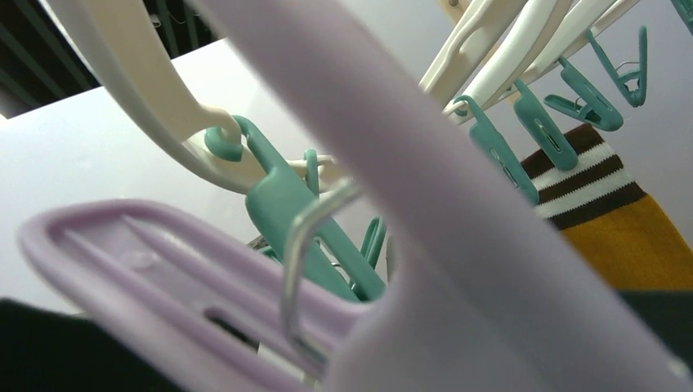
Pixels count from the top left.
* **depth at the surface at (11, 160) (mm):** 662
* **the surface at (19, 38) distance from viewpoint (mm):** 1824
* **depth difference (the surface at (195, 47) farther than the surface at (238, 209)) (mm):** 1965
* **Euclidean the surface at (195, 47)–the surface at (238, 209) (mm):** 2483
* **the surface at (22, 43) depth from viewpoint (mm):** 1848
